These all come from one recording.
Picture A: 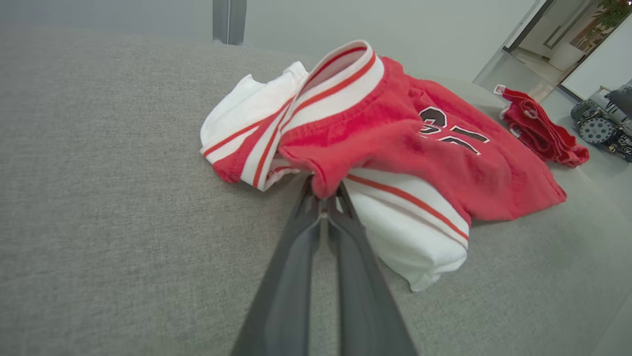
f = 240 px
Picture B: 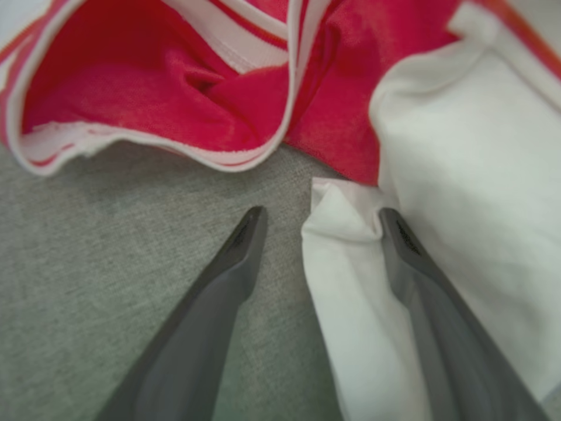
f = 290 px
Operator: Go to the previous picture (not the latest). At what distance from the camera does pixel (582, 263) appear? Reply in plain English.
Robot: Pixel (582, 263) lies at roughly 0.260 metres from the camera.
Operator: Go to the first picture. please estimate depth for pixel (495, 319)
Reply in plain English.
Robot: From the lens, pixel (495, 319) is about 0.179 metres away.
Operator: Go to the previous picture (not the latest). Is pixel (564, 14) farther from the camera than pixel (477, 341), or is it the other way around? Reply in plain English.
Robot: Ranking pixel (564, 14) and pixel (477, 341) by depth, the farther comes out as pixel (564, 14).
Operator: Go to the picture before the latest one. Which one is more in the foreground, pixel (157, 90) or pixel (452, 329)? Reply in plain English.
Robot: The nearer to the camera, of pixel (157, 90) and pixel (452, 329), is pixel (452, 329).
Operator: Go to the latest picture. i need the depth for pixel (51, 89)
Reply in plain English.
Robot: From the lens, pixel (51, 89) is about 0.093 metres away.
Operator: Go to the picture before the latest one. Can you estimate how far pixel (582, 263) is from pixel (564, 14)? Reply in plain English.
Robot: In the real scene, pixel (564, 14) and pixel (582, 263) are separated by 4.771 metres, point to point.
